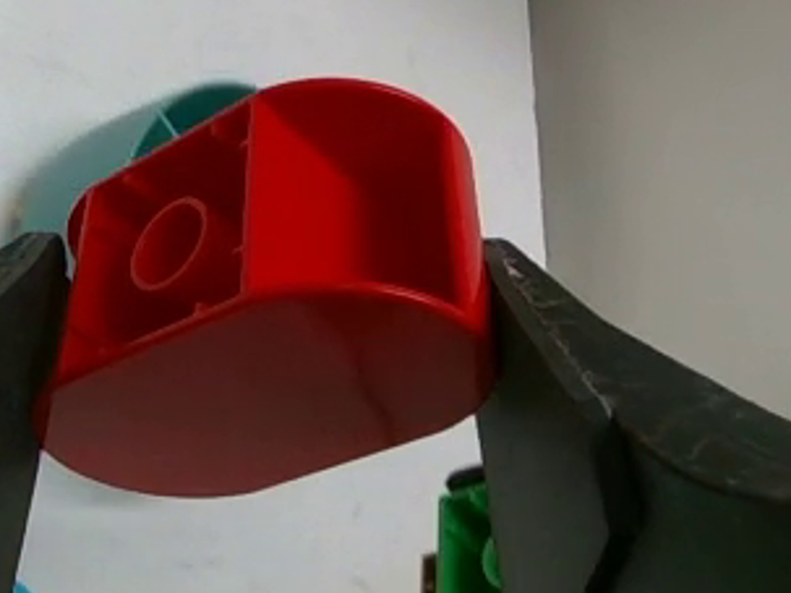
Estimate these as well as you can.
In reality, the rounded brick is 5 cm wide.
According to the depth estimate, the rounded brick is 11 cm from the camera.
